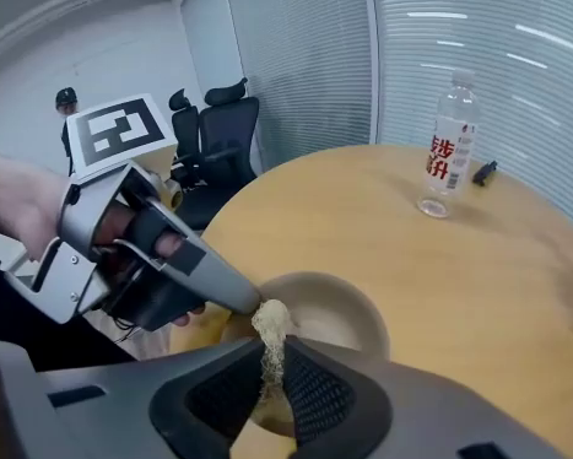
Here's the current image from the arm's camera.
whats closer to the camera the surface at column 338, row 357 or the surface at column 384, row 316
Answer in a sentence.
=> The surface at column 338, row 357 is the nearer one.
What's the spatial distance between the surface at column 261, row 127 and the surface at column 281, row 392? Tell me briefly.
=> Approximately 174.4 cm.
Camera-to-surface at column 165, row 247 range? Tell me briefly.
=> Close to 10.3 cm.
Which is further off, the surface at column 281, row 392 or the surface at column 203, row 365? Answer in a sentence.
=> The surface at column 281, row 392 sits farther back.
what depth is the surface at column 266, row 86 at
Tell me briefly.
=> 121.0 cm, roughly.
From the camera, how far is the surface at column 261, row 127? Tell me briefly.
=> Roughly 151.0 cm from the viewpoint.
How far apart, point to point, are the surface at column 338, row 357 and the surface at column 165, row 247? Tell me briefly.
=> approx 11.5 cm
